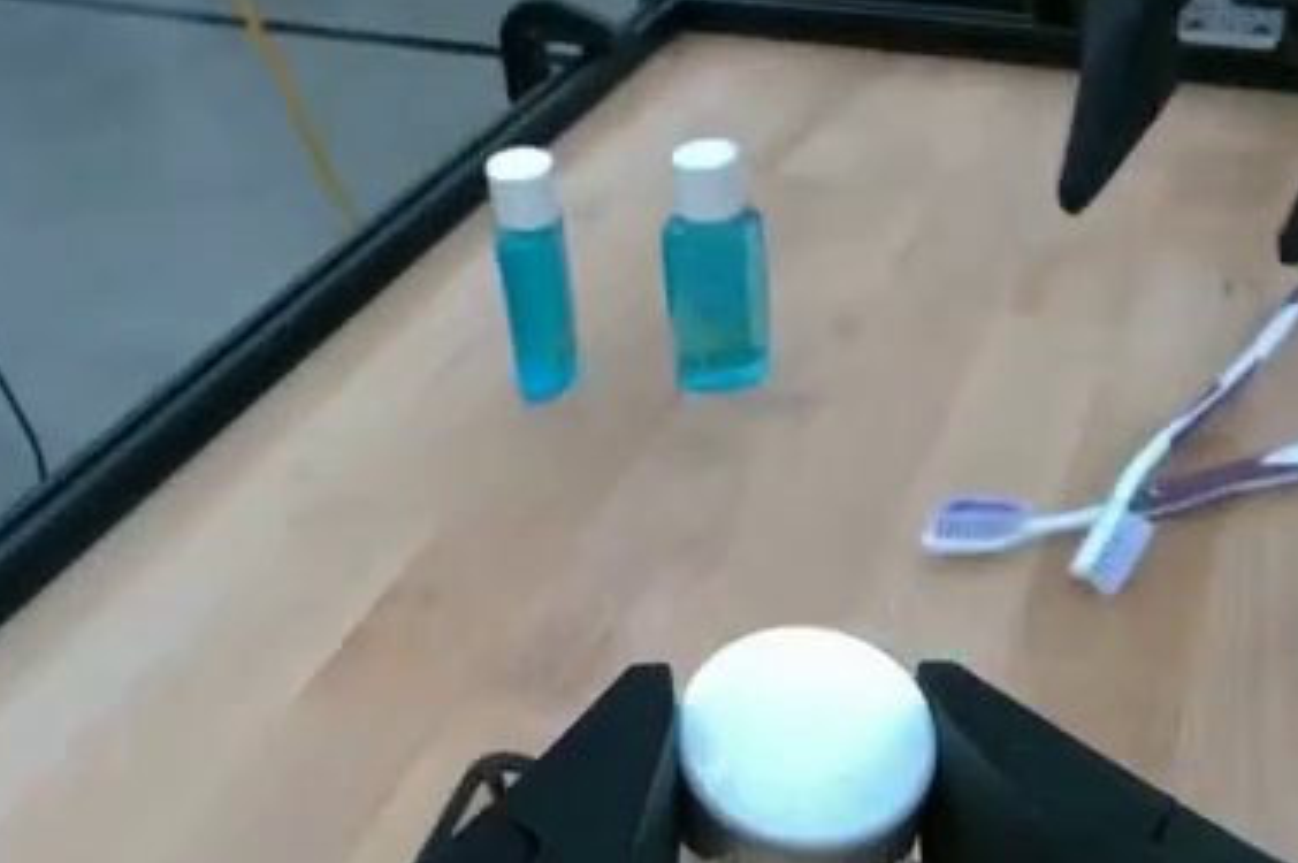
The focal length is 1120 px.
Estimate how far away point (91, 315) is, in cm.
214.0
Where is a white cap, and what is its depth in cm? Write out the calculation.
Pixel: (806, 723)
Edges: (678, 740), (933, 740)
Size in the image = 933 - 678 = 255 px
True size: about 2.1 cm
Depth = focal length * true size / size in the image = 1120 * 2.1 / 255 = 9.2 cm
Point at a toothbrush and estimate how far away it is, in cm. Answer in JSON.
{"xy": [1113, 547], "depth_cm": 33.2}
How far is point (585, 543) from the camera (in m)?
0.365
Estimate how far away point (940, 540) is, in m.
0.340
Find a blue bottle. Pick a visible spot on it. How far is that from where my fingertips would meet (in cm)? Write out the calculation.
Where the fingertips would meet: pixel (785, 703), depth: about 11.0 cm
Blue bottle: pixel (522, 191), depth: about 37.2 cm
Forward = object depth - fingertip depth = 37.2 - 11.0 = 26.2 cm
Right of the fingertips: about -6.3 cm
Down from the fingertips: about -12.4 cm
Straight-line distance = sqrt(forward^2 + right^2 + down^2) = sqrt(26.2^2 + (-6.3)^2 + (-12.4)^2) = 29.7 cm
